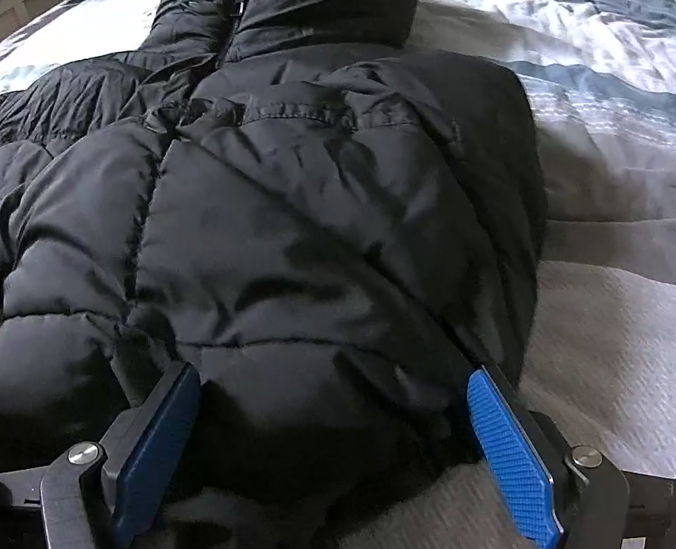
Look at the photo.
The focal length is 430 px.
What's nearer the camera in this picture, the point at [345, 128] or the point at [246, 432]?
the point at [246, 432]
What's the spatial distance between the point at [356, 117] and the point at [517, 52]?
313 millimeters
Could you work out the distance between the point at [434, 514] and the point at [246, 432]?
89 millimeters
What is the distance between the camera and the point at [517, 52]?
362 millimeters
